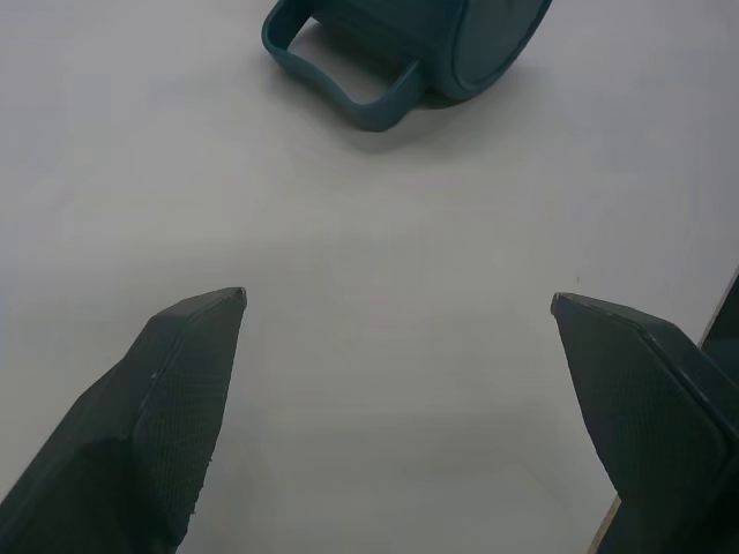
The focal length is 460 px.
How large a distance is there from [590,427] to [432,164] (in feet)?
0.394

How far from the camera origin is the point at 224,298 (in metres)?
0.089

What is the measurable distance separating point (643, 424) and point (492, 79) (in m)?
0.149

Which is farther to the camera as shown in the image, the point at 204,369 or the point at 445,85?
the point at 445,85

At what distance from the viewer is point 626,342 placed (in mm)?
73

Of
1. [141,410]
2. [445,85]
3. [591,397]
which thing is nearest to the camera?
[141,410]

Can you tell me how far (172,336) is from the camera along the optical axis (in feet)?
0.227

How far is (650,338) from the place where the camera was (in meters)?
0.069

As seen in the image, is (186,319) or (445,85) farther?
(445,85)

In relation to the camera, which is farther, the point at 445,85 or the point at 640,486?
the point at 445,85

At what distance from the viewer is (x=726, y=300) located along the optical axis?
5.87 inches

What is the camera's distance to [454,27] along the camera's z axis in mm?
145

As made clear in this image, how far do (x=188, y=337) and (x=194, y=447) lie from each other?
0.018m

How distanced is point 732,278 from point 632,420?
119mm

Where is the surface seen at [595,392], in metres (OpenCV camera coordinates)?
(0.041, 0.021, 0.082)

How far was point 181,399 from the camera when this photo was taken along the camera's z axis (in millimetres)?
67

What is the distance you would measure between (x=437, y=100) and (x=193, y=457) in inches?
6.82

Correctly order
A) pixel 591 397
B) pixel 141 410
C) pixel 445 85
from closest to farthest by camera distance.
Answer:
pixel 141 410, pixel 591 397, pixel 445 85

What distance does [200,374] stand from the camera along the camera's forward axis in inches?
2.94

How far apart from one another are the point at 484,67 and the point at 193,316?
5.71 inches

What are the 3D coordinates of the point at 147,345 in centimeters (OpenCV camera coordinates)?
(-3.3, 1.0, 6.8)

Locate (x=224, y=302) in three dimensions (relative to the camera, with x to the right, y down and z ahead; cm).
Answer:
(-2.8, 0.5, 8.8)

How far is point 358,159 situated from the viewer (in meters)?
0.180
